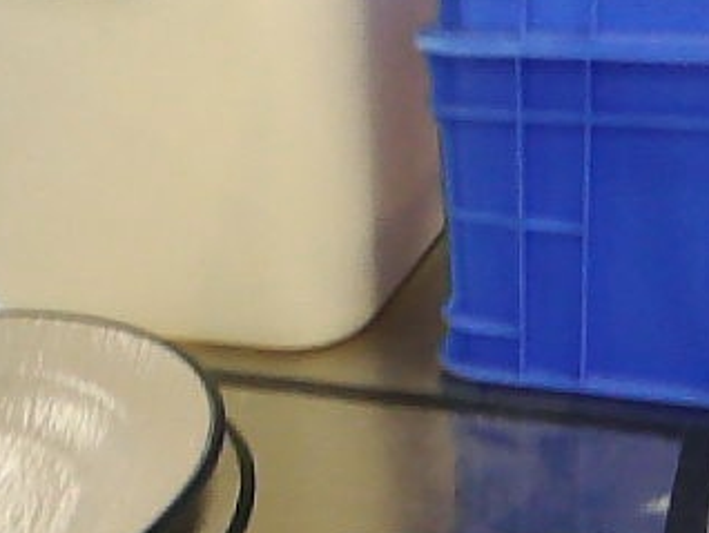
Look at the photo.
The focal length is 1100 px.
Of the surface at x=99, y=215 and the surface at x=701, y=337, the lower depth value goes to the surface at x=701, y=337.
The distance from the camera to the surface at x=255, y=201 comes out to 53.4 centimeters.
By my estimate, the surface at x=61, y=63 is 53.6 centimeters from the camera.
